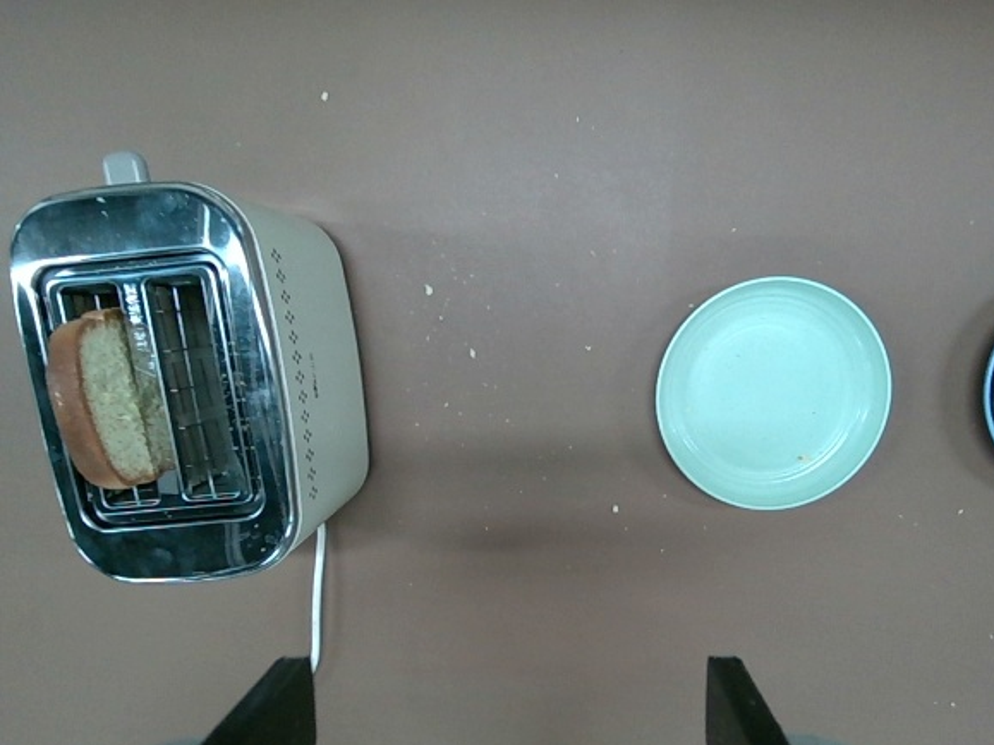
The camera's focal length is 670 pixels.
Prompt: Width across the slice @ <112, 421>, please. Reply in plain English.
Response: 0.062 m

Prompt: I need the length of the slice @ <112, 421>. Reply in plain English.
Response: Best guess, 0.098 m.

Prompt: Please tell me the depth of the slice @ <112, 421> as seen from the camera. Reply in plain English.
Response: The depth is 0.378 m.

